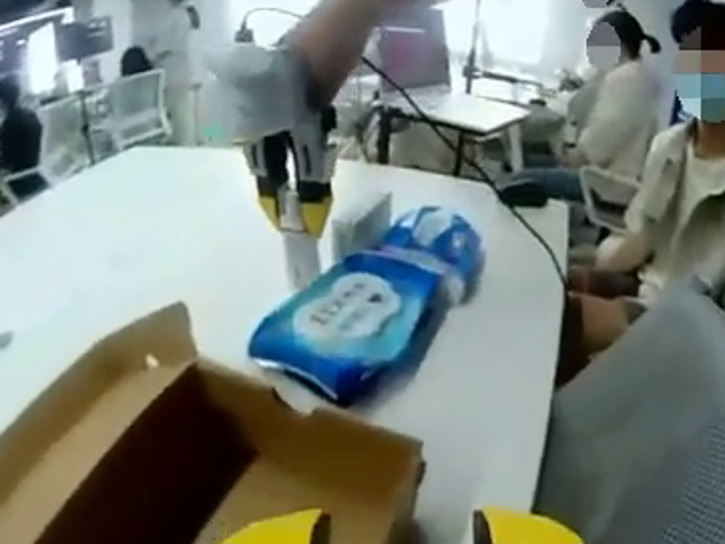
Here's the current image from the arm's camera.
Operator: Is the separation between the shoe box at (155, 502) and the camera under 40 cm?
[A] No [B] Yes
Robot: B
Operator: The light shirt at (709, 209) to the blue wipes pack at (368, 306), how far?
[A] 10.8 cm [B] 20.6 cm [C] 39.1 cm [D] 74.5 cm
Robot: D
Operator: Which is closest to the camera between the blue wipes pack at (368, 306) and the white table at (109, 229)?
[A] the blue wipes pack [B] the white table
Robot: A
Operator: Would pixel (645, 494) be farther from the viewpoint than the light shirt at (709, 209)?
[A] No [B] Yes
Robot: A
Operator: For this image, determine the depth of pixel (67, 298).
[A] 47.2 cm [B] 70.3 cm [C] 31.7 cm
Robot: A
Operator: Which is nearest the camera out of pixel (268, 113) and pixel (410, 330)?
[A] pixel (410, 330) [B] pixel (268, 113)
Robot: B
